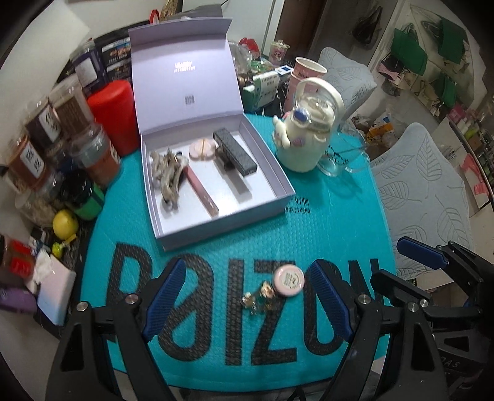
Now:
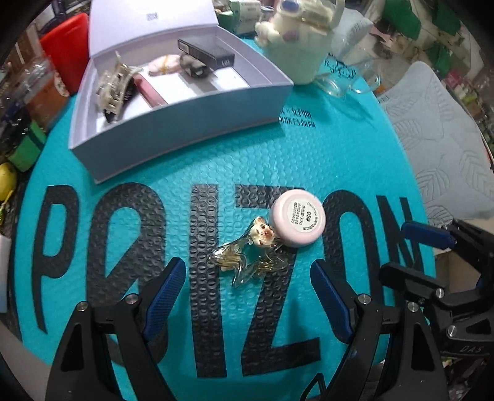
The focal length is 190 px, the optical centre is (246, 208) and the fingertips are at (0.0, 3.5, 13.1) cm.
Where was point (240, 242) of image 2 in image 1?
[255, 294]
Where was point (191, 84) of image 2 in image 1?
[224, 174]
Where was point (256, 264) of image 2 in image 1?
[263, 305]
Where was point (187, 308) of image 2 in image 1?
[223, 326]
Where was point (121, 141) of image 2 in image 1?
[188, 234]
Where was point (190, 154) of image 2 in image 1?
[227, 237]
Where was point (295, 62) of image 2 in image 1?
[301, 159]
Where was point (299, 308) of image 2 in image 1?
[285, 329]
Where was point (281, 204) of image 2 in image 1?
[278, 274]
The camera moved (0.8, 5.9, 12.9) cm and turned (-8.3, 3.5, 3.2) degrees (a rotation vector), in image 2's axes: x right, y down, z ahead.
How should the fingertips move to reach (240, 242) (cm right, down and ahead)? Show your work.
Match in image 1: (255, 294)
Lens distortion: too large to triangulate
Estimated depth ~ 13.7 cm
Right of the camera = (x - centre x) * depth / focal length = (240 - 246) * 13.7 / 190 = -0.4 cm
Down from the camera = (y - centre y) * depth / focal length = (242 - 208) * 13.7 / 190 = 2.5 cm
Offset = (right, down, depth) - fingertips = (-0.4, 2.5, 13.7) - (0.0, 3.5, 13.1) = (-0.4, -1.0, 0.6) cm
Between the fingers? maybe
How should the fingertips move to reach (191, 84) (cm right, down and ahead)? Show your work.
Match in image 1: (224, 174)
Lens distortion: too large to triangulate
Estimated depth ~ 21.0 cm
Right of the camera ~ -7.5 cm
Down from the camera ~ -17.0 cm
Offset = (right, down, depth) - fingertips = (-7.5, -17.0, 21.0) - (0.0, 3.5, 13.1) = (-7.5, -20.5, 7.9) cm
Between the fingers? no
